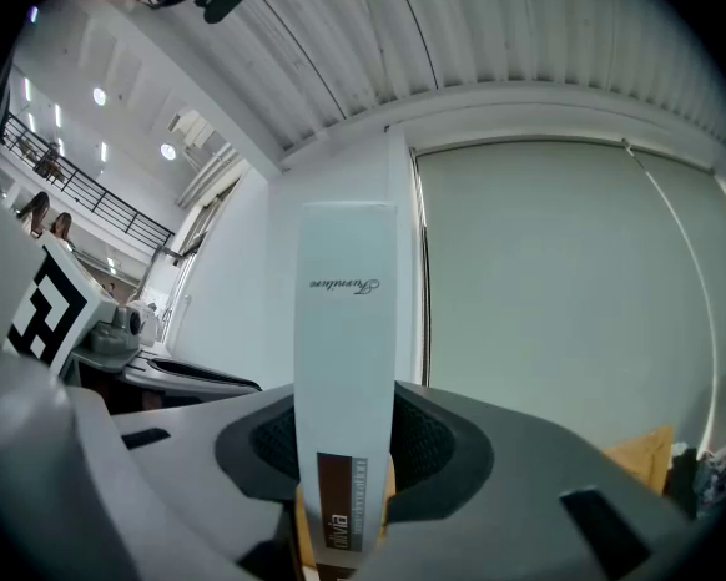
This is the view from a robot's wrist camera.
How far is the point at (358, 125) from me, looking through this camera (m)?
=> 1.127 m
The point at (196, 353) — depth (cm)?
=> 103.4 cm
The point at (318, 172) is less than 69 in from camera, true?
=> Yes
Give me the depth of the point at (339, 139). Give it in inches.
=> 48.3 in
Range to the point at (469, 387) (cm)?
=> 54.1 cm
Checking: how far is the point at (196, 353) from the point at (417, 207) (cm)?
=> 165.5 cm
